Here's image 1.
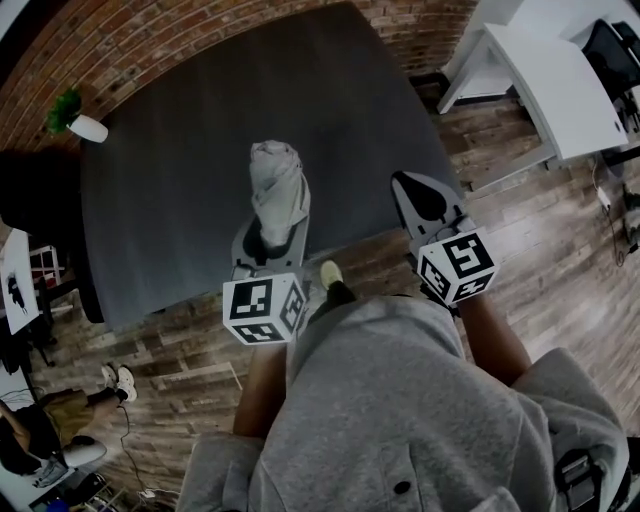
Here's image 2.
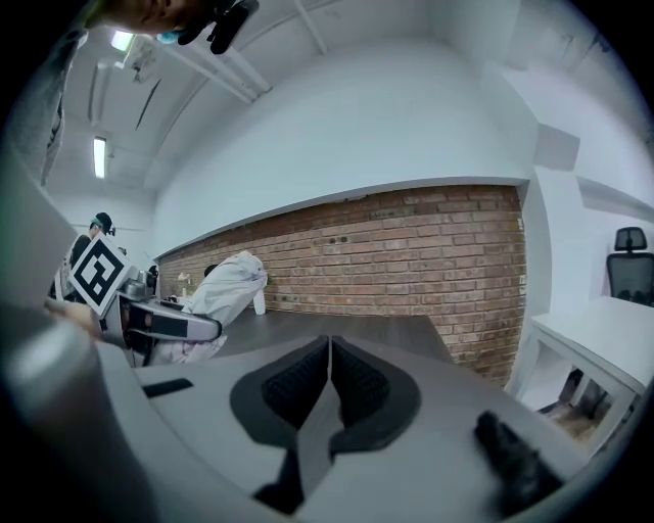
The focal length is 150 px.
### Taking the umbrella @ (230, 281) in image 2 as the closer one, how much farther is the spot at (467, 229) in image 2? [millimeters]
about 472 millimeters

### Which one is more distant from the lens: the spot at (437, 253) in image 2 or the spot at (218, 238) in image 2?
the spot at (218, 238) in image 2

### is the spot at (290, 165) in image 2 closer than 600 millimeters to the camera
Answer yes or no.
no

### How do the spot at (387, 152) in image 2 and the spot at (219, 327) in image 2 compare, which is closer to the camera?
the spot at (219, 327) in image 2

